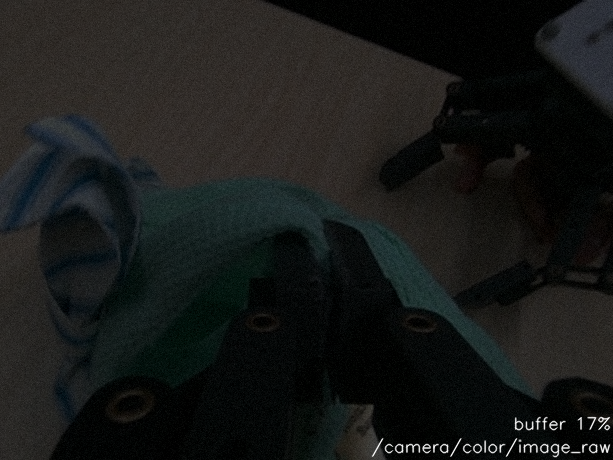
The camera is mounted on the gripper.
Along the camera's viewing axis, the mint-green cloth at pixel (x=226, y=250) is 0.096 meters out.
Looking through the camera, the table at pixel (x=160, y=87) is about 0.281 meters away.
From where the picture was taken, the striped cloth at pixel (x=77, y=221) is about 0.096 meters away.
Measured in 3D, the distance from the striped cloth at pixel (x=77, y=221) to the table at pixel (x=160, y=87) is 0.214 meters.
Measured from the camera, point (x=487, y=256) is 0.263 meters away.
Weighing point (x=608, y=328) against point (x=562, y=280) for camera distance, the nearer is point (x=562, y=280).
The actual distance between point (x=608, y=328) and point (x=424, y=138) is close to 0.153 meters.
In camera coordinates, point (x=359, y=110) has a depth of 0.315 meters.
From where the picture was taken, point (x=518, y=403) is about 0.055 meters away.
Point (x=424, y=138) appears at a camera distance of 0.252 meters.
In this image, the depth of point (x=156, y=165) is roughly 0.243 meters.
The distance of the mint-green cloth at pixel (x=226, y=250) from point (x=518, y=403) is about 0.064 meters.
